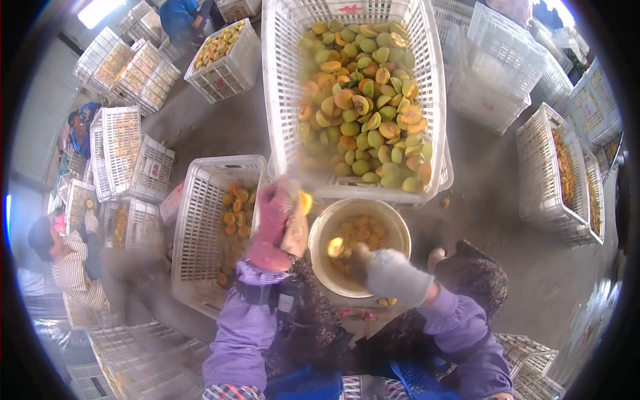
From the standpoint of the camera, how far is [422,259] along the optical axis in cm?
78.4

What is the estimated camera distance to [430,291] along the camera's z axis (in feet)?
0.81

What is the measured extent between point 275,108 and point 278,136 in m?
0.06

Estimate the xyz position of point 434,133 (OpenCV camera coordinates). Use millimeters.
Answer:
(240, -145, 358)

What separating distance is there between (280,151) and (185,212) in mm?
454

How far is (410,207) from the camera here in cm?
72.4

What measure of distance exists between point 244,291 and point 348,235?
1.564 feet

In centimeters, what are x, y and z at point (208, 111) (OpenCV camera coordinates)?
(-63.2, -52.4, 96.5)

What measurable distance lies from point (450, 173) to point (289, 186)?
0.42 metres

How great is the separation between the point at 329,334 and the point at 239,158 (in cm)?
54.4

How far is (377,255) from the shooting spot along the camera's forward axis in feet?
0.98

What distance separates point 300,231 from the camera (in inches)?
10.78

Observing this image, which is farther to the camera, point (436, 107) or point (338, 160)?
point (338, 160)

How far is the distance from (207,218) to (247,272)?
594 millimetres

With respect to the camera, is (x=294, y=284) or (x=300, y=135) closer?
(x=294, y=284)

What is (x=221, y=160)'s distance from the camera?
610 mm

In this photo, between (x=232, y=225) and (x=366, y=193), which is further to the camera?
(x=232, y=225)

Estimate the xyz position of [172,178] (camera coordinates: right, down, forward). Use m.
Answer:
(-0.905, -0.151, 1.021)

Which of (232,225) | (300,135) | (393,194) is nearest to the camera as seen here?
(393,194)

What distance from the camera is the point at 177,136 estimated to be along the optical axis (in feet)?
3.42

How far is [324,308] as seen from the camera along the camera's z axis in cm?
41.0

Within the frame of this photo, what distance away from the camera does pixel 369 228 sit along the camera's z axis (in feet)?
2.22

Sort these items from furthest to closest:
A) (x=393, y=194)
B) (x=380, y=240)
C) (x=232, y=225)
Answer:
(x=232, y=225)
(x=380, y=240)
(x=393, y=194)
